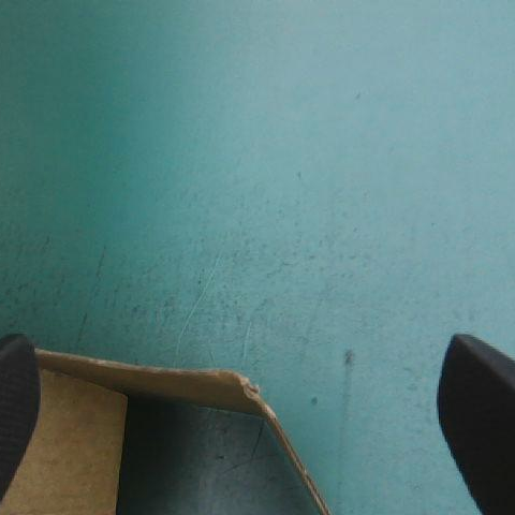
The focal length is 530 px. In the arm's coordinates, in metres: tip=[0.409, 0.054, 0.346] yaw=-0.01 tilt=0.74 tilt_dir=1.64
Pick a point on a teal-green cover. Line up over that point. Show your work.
Teal-green cover: at (264, 161)
Where the gripper would land: (258, 419)
Error right in the picture ~ 0.005 m
Error up in the picture ~ 0.198 m
Picture right, in the arm's axes = (cos(yaw), sin(yaw)) = (cos(-0.01), sin(-0.01)) = (1.000, -0.010)
Picture up, in the arm's axes = (-sin(yaw), cos(yaw)) = (0.010, 1.000)
Move = error right * picture right + error up * picture up = 0.005 * (1.000, -0.010) + 0.198 * (0.010, 1.000) = (0.007, 0.198) m
Target = tip + move = (0.409, 0.054) + (0.007, 0.198) = (0.416, 0.252) m
Distance to move = sqrt(0.007**2 + 0.198**2) = 0.198 m
Lined up before moving (within 0.02 m)? 0.198 >= 0.02, so no
